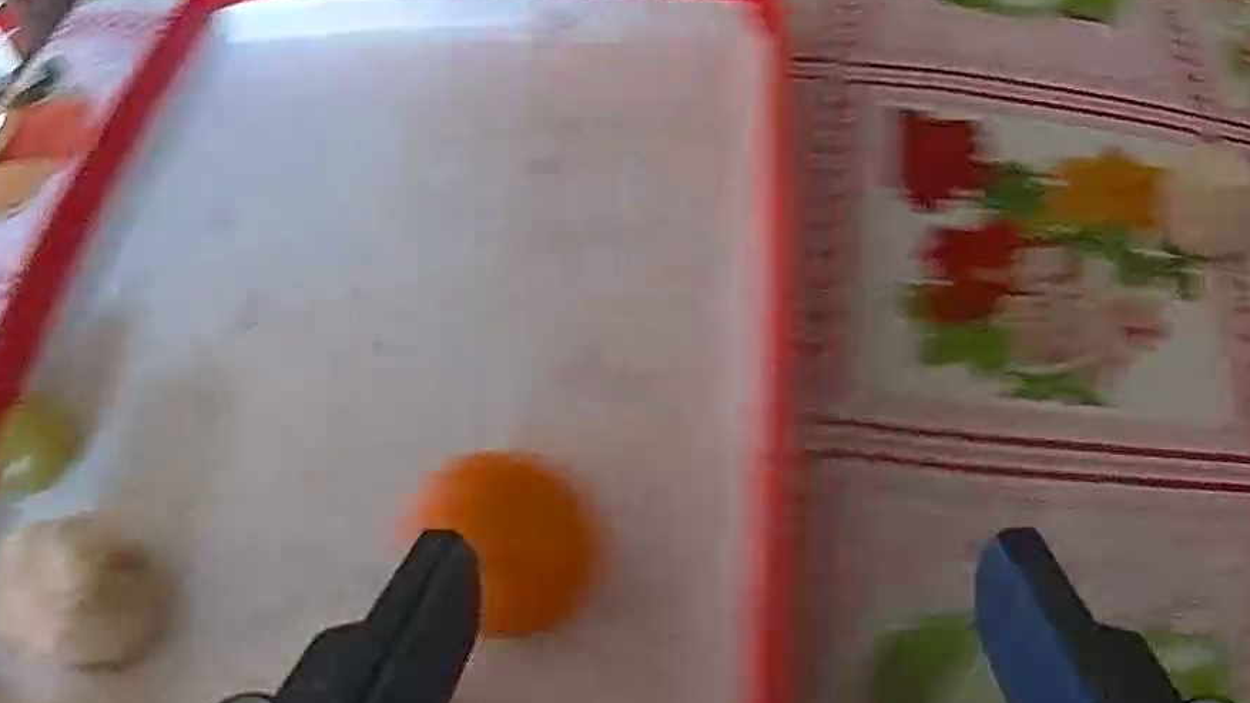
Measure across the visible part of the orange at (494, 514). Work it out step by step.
Real size ≈ 3.6 cm
Edges: (452, 460), (570, 613)
Size in the image = sqrt((570 - 452)^2 + (613 - 460)^2) = 193 px
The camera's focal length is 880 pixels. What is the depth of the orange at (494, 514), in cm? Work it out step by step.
Depth = focal length * real size / size in the image = 880 * 3.6 / 193 = 16.4 cm
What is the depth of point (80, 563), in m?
0.139
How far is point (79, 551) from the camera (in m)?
0.141
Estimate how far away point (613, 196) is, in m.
0.229
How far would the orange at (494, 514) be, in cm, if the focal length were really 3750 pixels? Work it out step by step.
Depth = focal length * real size / size in the image = 3750 * 3.6 / 193 = 69.9 cm
